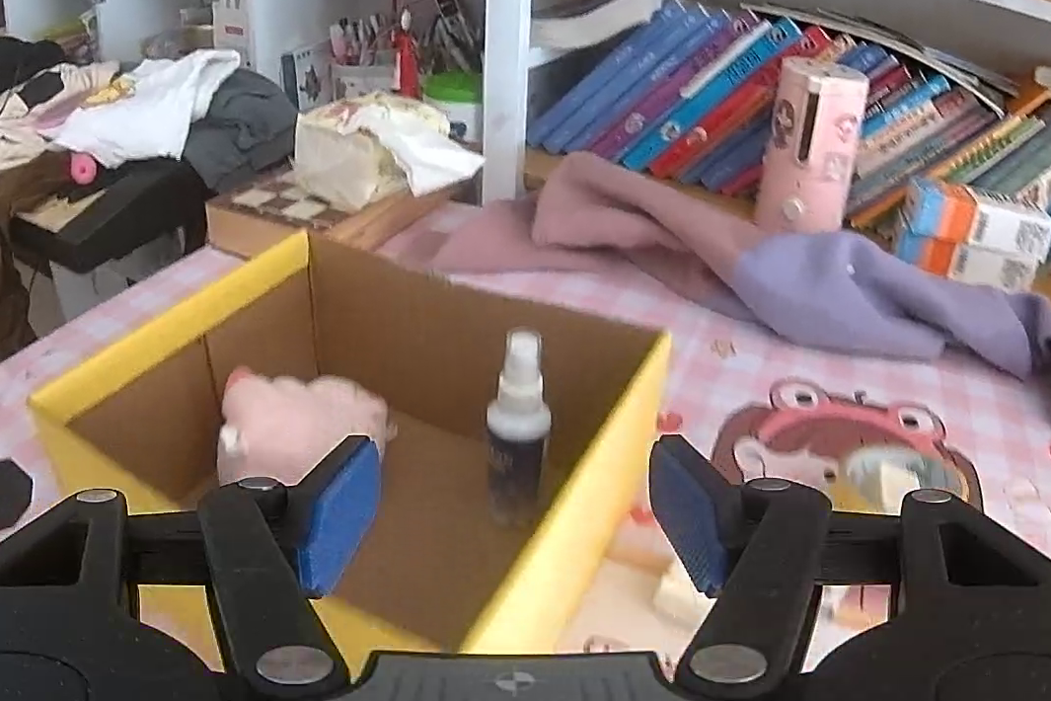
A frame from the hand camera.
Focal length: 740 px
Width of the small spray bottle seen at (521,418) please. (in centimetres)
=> 3.1 centimetres
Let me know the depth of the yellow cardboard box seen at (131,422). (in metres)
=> 0.341 metres
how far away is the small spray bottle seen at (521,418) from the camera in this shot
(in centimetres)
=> 35.6 centimetres
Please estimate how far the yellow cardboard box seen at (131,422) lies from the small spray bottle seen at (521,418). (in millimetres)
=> 202 millimetres
